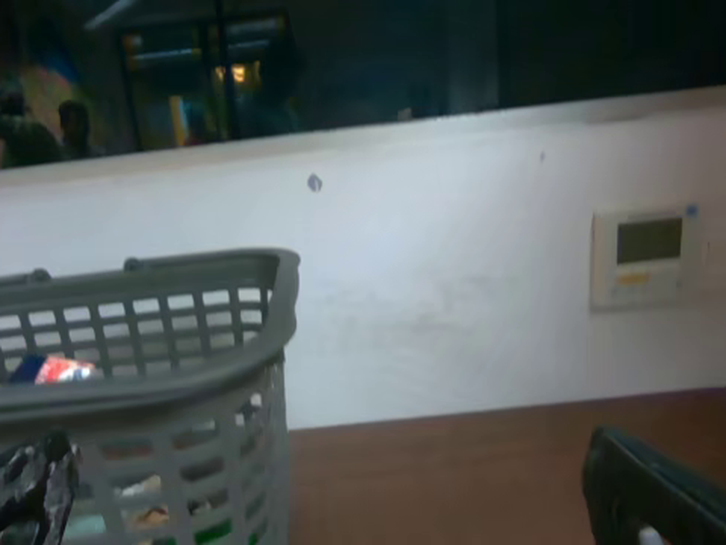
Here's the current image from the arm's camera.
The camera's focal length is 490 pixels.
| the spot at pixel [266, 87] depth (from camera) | 61 cm |
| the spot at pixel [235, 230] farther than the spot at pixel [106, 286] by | 11 cm |
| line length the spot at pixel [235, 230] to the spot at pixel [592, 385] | 52 cm |
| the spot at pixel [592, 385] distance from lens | 69 cm |
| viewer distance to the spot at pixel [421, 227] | 61 cm |
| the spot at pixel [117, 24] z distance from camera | 58 cm |
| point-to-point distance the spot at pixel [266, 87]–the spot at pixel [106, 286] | 31 cm |
